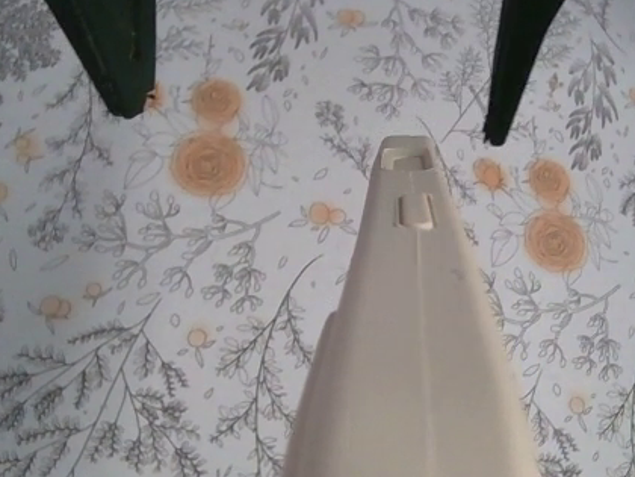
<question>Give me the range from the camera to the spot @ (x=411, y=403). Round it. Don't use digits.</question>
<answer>Six centimetres</answer>
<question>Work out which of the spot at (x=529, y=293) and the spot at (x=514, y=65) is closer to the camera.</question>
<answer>The spot at (x=514, y=65)</answer>
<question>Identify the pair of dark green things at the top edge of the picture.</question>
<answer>Probably the gripper's fingers</answer>
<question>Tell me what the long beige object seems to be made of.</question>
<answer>It appears to be made of smooth, hard plastic.</answer>
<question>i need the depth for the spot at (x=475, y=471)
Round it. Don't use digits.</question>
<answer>Five centimetres</answer>
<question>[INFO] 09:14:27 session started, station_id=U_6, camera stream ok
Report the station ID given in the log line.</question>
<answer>U_6</answer>
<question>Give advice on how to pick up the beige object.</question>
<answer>Grip it evenly from both sides near its narrow end, and watch for slipping along the tapered sides.</answer>
